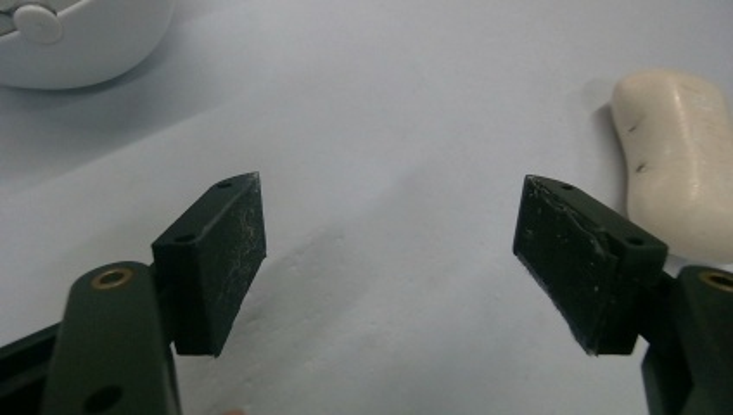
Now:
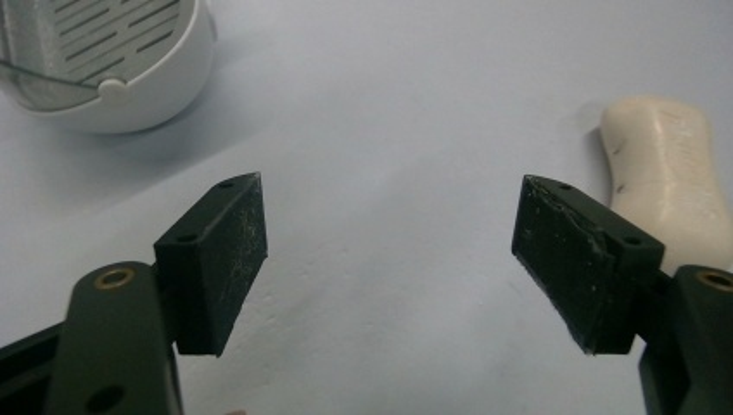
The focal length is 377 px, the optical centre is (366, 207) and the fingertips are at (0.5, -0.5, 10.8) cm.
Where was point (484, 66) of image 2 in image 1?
[485, 36]
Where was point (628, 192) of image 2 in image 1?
[650, 171]
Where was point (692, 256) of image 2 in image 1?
[726, 238]
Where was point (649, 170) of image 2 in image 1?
[672, 147]
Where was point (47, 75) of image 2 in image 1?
out of view
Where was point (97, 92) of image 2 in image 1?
[14, 20]
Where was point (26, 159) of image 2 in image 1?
out of view
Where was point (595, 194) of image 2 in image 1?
[608, 175]
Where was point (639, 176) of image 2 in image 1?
[661, 153]
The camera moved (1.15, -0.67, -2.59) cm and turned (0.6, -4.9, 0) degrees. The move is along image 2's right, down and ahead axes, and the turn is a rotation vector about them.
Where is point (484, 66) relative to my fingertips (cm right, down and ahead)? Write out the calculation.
In image 1: (485, 36)
Lens distortion: small
With the camera's turn undone = (485, 36) rotated by (-0.6, 4.9, 0) degrees = (521, 35)
Shift in x = 521 - 484 = 37 px
Pixels from centre = 521 - 366 = 155 px
Depth = (focal length * move right - pixels from centre * move ahead) / shift = (377 * 1.15 - 155 * (-2.59)) / 37 = (433.55 - (-401.45)) / 37 = 835 / 37 = 22.6 cm
Right of the camera = (x - centre x) * depth / focal length = (484 - 366) * 22.6 / 377 = 7.1 cm
Down from the camera = (y - centre y) * depth / focal length = (66 - 207) * 22.6 / 377 = -8.5 cm
From the fingertips = (right, down, depth) - fingertips = (7.1, -8.5, 22.6) - (0.5, -0.5, 10.8) = (6.6, -8.0, 11.8) cm
Would closing now pinch that exact spot? no
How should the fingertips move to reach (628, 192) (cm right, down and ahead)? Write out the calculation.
In image 1: (650, 171)
Lens distortion: small
With the camera's turn undone = (650, 171) rotated by (-0.6, 4.9, 0) degrees = (704, 173)
Shift in x = 704 - 628 = 76 px
Pixels from centre = 704 - 366 = 338 px
Depth = (focal length * move right - pixels from centre * move ahead) / shift = (377 * 1.15 - 338 * (-2.59)) / 76 = (433.55 - (-875.42)) / 76 = 1308.97 / 76 = 17.2 cm
Right of the camera = (x - centre x) * depth / focal length = (628 - 366) * 17.2 / 377 = 12.0 cm
Down from the camera = (y - centre y) * depth / focal length = (192 - 207) * 17.2 / 377 = -0.7 cm
From the fingertips = (right, down, depth) - fingertips = (12.0, -0.7, 17.2) - (0.5, -0.5, 10.8) = (11.5, -0.2, 6.4) cm
Would closing now pinch that exact spot? no
